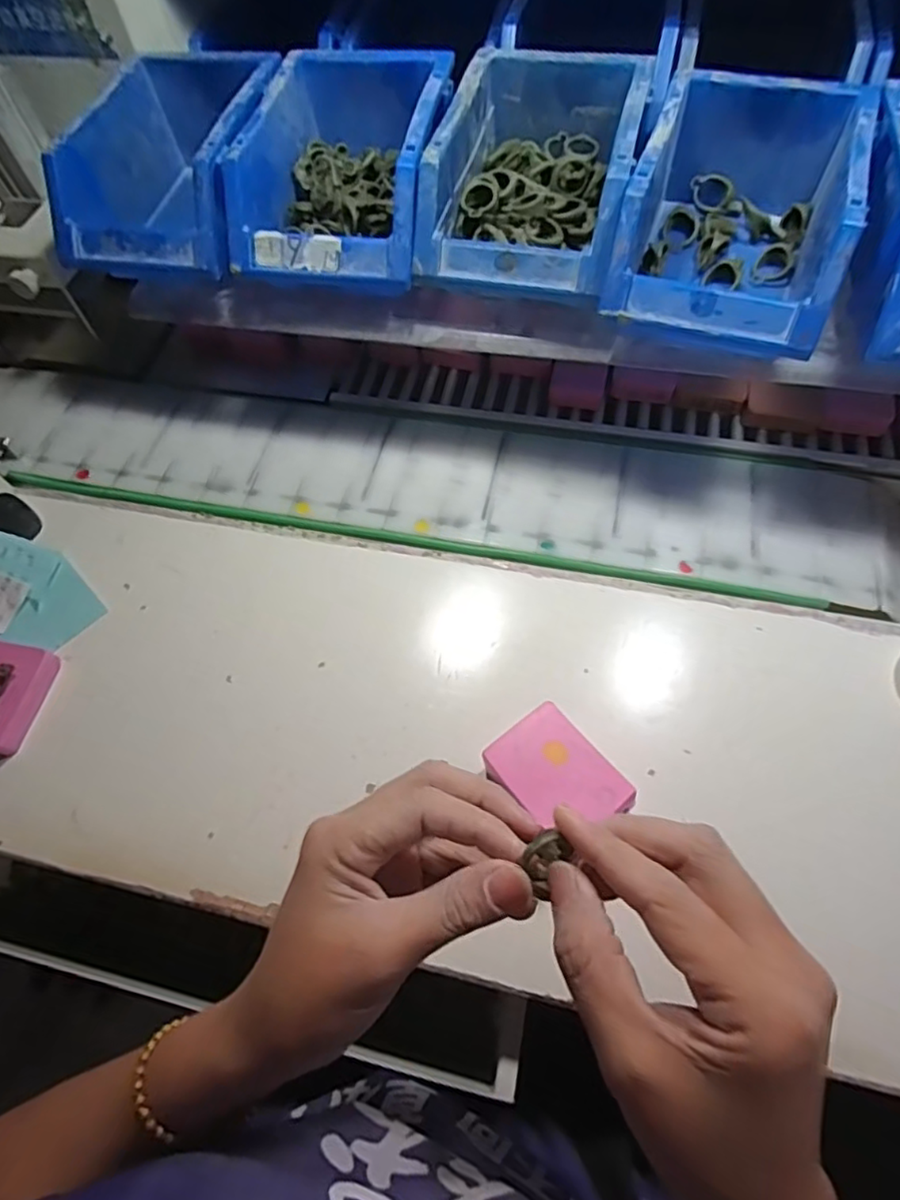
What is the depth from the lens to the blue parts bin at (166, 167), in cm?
44.8
